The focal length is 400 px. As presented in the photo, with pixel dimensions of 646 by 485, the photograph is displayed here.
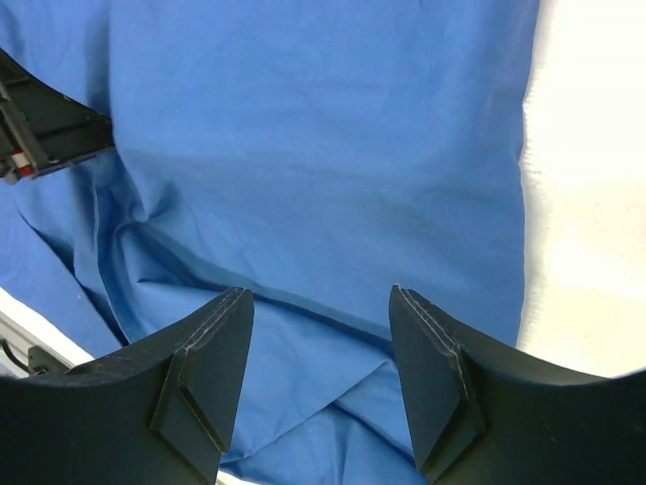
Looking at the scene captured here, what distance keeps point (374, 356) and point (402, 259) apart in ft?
0.213

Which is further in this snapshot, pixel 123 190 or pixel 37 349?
pixel 37 349

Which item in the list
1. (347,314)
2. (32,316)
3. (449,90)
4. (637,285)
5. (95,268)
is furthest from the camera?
(32,316)

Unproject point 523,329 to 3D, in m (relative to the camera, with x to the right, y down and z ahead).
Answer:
(0.119, 0.052, 0.232)

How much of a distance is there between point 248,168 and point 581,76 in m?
0.189

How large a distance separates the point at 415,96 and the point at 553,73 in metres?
0.082

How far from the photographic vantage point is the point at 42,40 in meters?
0.443

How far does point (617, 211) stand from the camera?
201 mm

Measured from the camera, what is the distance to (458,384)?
0.076 m

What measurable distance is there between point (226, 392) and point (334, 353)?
0.543 feet

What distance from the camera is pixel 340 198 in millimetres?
240

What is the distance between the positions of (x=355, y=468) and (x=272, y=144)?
0.240m

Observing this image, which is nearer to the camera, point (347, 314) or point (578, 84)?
point (578, 84)

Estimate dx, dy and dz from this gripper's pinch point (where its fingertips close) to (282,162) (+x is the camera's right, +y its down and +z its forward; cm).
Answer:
(-2.0, -6.5, 8.5)

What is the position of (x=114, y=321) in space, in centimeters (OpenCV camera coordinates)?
(-22.1, 8.6, 42.3)

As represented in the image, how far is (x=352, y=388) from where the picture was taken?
29.6cm

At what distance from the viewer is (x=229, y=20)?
247mm

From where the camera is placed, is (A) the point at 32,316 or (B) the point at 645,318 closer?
(B) the point at 645,318

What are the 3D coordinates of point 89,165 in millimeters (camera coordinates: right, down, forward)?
(-237, -78, 403)

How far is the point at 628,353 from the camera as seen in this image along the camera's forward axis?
0.207 meters

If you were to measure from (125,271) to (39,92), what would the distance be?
0.554 feet

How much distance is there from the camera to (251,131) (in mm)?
234

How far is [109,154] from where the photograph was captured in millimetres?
361

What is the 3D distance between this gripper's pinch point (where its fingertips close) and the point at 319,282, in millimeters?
152

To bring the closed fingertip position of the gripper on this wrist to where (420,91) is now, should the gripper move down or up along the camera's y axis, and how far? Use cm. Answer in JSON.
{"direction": "up", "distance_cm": 8.9}

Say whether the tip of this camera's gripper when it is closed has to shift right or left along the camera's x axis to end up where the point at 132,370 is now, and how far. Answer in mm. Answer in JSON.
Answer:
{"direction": "left", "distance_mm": 31}

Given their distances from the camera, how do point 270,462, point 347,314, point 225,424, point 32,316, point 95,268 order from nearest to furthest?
point 225,424 < point 347,314 < point 270,462 < point 95,268 < point 32,316
